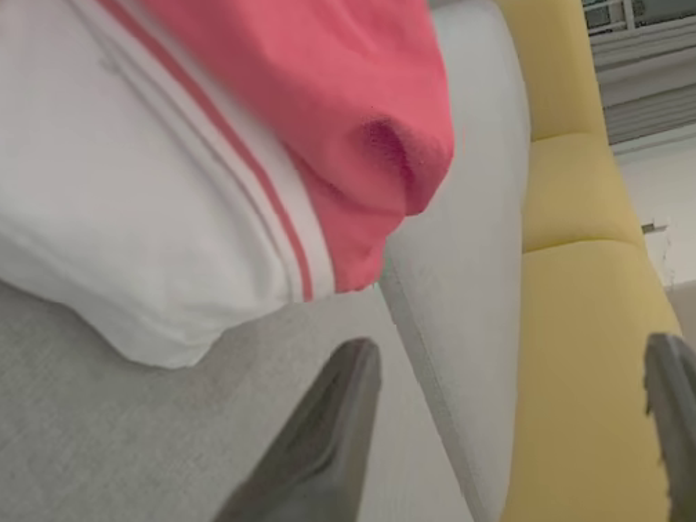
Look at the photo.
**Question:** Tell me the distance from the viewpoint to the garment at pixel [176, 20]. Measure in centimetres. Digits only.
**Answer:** 18.3

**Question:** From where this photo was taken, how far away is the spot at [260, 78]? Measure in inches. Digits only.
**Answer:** 7.5

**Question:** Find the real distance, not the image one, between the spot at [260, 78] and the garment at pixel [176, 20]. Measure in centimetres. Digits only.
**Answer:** 2.3

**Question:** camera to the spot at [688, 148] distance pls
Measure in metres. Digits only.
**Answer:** 3.223

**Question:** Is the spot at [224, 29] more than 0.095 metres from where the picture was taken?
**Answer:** yes

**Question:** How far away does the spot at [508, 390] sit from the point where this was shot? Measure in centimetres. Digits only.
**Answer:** 100.4

